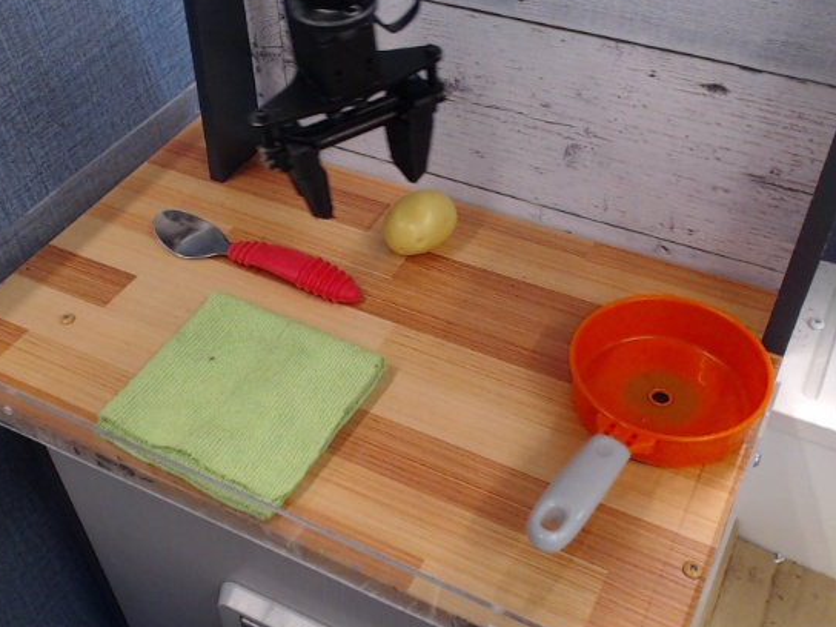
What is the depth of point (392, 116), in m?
0.478
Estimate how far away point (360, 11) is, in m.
0.415
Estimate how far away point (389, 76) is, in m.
0.459
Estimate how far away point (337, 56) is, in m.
0.432
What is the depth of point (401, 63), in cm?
46.5
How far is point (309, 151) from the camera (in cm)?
45.6
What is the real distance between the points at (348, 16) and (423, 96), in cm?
7.0
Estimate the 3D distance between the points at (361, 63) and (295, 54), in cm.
4.4
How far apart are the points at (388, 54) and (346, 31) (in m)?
0.050
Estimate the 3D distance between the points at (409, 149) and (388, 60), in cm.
4.8
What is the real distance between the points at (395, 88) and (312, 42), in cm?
6.4
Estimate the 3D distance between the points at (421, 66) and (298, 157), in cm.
7.7
